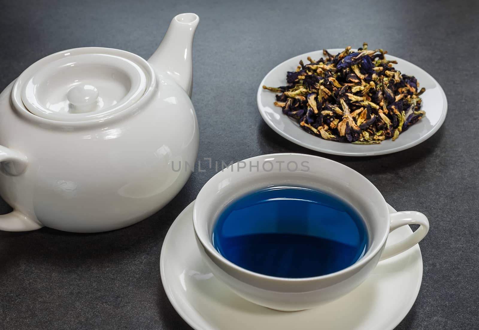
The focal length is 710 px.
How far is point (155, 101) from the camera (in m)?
0.395
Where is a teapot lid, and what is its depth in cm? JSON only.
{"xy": [84, 83], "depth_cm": 41.6}
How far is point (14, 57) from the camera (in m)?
0.591
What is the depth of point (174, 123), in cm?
39.8
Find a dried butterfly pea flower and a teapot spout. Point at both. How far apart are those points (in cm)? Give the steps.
Dried butterfly pea flower: pixel (351, 97), depth ~ 47.8 cm
Teapot spout: pixel (177, 51), depth ~ 45.2 cm
Offset in the image plane ~ 11.7 cm
Depth offset = 47.8 - 45.2 = 2.6 cm
Total distance = sqrt(offset in the image plane**2 + depth offset**2) = sqrt(11.7**2 + 2.6**2) = 12.0 cm
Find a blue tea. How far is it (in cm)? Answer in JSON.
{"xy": [290, 232], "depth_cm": 36.3}
